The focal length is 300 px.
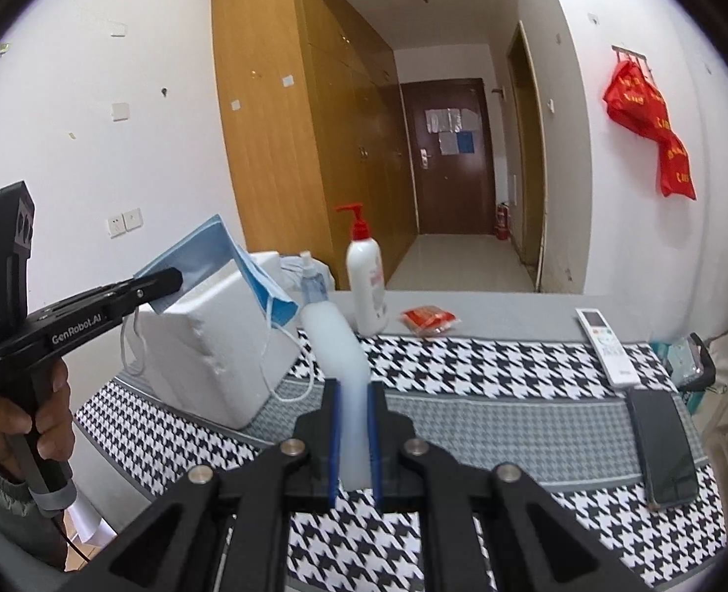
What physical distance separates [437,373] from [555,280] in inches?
64.67

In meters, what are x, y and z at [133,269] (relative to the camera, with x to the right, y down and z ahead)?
(-0.993, -0.131, 1.027)

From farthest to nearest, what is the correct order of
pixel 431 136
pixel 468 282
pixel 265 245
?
pixel 431 136 → pixel 468 282 → pixel 265 245

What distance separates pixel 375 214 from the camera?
2.226 meters

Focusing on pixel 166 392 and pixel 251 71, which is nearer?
pixel 166 392

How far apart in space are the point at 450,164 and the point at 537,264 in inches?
67.43

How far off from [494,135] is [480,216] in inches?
42.24

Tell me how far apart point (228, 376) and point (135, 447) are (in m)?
0.193

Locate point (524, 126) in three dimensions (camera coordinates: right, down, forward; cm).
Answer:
(138.2, -147.4, 203.5)

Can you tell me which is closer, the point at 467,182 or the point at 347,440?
the point at 347,440

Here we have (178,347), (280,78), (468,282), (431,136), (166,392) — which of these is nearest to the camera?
(178,347)

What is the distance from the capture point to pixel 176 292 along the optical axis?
7.69 inches

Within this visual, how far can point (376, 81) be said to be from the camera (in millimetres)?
2276

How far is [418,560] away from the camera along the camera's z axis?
159 mm

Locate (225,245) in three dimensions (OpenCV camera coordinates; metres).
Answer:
(-0.105, -0.039, 0.211)

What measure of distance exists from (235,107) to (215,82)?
260mm

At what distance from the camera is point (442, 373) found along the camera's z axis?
36.2 cm

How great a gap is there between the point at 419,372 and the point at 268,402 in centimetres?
19.7

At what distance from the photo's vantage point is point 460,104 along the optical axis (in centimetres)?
301.3

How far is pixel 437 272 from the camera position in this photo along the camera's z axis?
2665 mm

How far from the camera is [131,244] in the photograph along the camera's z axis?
1008 mm

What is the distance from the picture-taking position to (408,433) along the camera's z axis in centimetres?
8.6

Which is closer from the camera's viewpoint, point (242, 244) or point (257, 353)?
point (257, 353)
